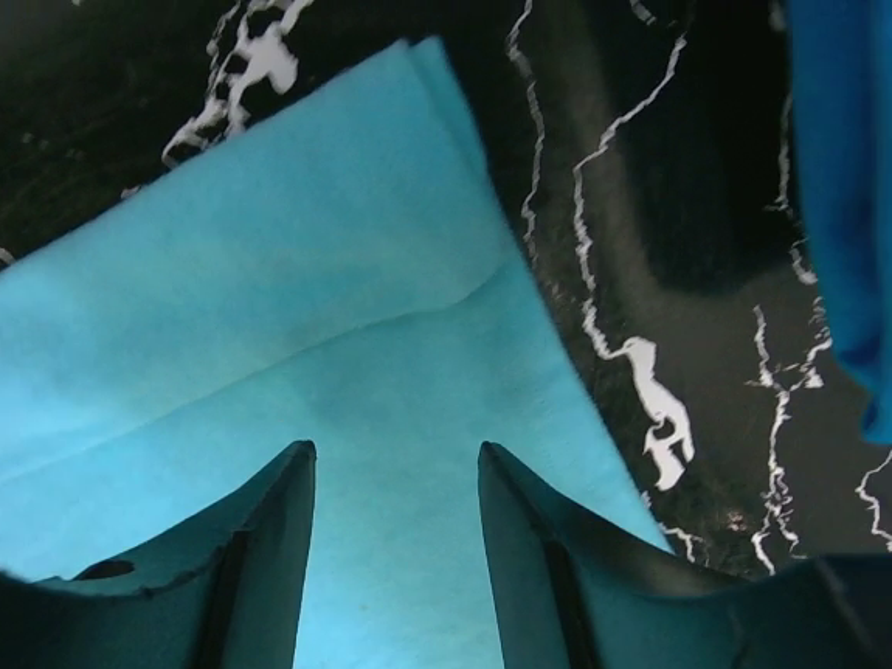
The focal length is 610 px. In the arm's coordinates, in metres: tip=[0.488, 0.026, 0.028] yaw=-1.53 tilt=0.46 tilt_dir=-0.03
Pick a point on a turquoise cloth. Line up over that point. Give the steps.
Turquoise cloth: at (321, 283)
Where the gripper would land: (392, 425)
Offset right in the picture ~ -0.016 m
Offset up in the picture ~ 0.041 m
Picture right, in the arm's axes = (cos(yaw), sin(yaw)) = (cos(-1.53), sin(-1.53)) = (0.041, -0.999)
Picture up, in the arm's axes = (-sin(yaw), cos(yaw)) = (0.999, 0.041)
Move = offset right * picture right + offset up * picture up = -0.016 * (0.041, -0.999) + 0.041 * (0.999, 0.041) = (0.040, 0.018) m
Target = tip + move = (0.488, 0.026) + (0.040, 0.018) = (0.528, 0.044) m
Length of the move = sqrt(0.040**2 + 0.018**2) = 0.044 m
Lined up before the move (within 0.02 m)? 0.044 >= 0.02, so no
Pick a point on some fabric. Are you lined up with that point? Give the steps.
Fabric: at (841, 38)
Where the gripper would land: (392, 425)
Offset right in the picture ~ 0.066 m
Offset up in the picture ~ 0.087 m
Picture right, in the arm's axes = (cos(yaw), sin(yaw)) = (cos(-1.53), sin(-1.53)) = (0.041, -0.999)
Picture up, in the arm's axes = (-sin(yaw), cos(yaw)) = (0.999, 0.041)
Move = offset right * picture right + offset up * picture up = 0.066 * (0.041, -0.999) + 0.087 * (0.999, 0.041) = (0.090, -0.062) m
Target = tip + move = (0.488, 0.026) + (0.090, -0.062) = (0.578, -0.036) m
Length of the move = sqrt(0.090**2 + (-0.062)**2) = 0.109 m
Lined up (within 0.02 m)? 0.109 >= 0.02, so no
